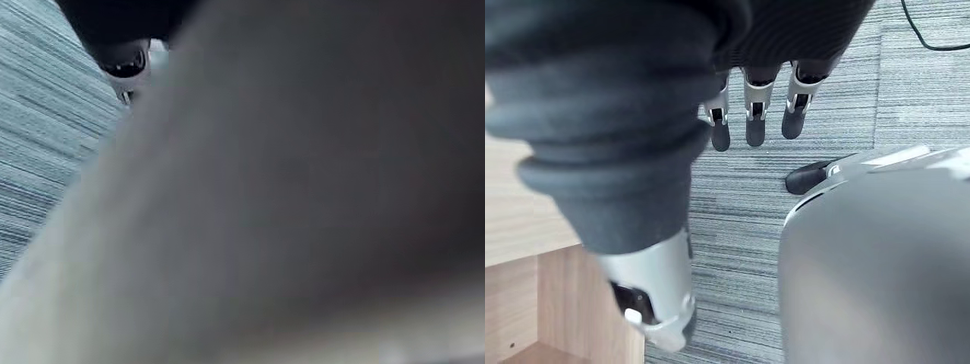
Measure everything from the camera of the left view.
How far does the camera sit from point <208, 254>?
2.8 in
Say the depth of point <223, 82>.
3.0 in
Distance of point <236, 176> from the lens?
2.7 in
If I'm looking through this camera, how far away is point <300, 60>?
2.6 in
What's the distance from my viewpoint to point <286, 21>?
2.7 in
Quick one: depth of point <86, 35>?
2.7 in
What distance separates point <223, 168> from the camera?
2.8 in
